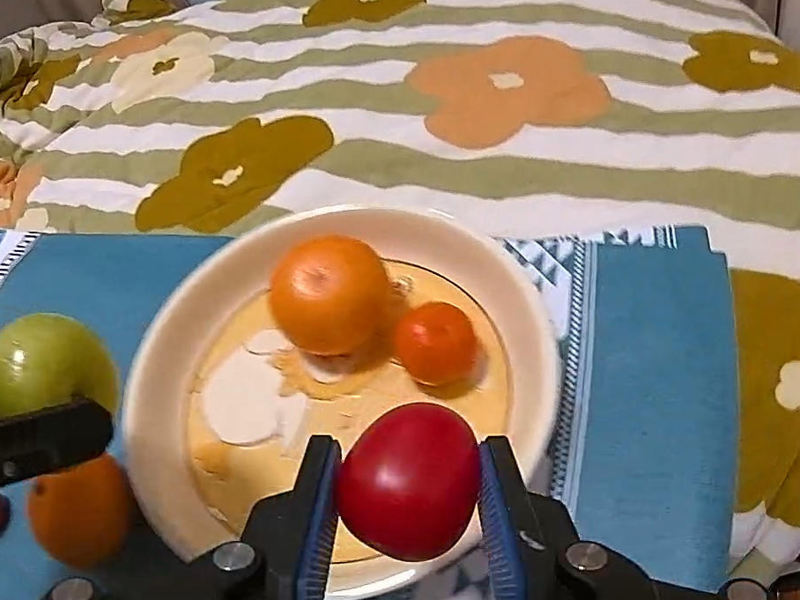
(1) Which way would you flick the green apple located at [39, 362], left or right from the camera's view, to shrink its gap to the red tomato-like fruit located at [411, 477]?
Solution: right
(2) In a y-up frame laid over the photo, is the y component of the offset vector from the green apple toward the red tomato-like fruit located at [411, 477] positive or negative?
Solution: negative
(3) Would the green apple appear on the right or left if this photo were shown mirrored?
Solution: right
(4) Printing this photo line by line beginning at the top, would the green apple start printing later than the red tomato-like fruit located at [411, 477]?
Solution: no
